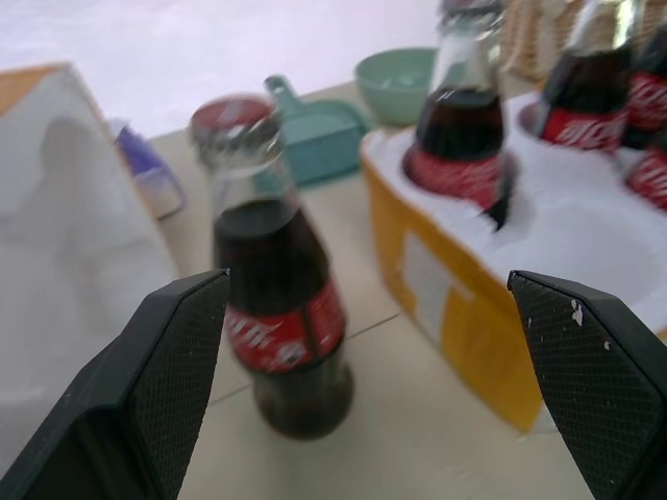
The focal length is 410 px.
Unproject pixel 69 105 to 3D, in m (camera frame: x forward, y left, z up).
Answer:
(0.188, 0.122, 0.067)

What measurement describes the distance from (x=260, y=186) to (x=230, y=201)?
13 millimetres

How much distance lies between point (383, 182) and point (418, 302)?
0.077 metres

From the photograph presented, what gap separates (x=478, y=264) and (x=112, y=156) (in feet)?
0.645

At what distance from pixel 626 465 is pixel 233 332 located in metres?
0.152

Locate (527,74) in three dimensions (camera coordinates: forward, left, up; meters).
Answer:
(0.537, -0.256, 0.233)

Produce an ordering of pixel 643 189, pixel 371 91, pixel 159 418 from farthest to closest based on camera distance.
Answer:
pixel 371 91 → pixel 643 189 → pixel 159 418

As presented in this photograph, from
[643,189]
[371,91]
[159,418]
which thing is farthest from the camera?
[371,91]

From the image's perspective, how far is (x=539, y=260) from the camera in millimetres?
196

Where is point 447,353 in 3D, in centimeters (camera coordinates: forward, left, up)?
(24.9, -6.9, -6.2)

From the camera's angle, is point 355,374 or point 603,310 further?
point 355,374

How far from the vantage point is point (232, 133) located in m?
0.136

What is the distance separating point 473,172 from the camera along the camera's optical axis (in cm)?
21.4

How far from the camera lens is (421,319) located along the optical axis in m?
0.262

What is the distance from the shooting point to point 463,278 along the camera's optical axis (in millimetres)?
193

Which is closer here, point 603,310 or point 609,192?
point 603,310

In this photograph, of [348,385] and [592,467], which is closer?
[592,467]

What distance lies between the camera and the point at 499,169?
0.722 feet

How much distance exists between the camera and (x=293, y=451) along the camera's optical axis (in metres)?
0.228

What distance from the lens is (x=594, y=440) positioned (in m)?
0.071

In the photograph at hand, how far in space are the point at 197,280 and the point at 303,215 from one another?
0.087m

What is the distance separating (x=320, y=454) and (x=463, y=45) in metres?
0.221

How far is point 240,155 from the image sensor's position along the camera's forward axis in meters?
0.140
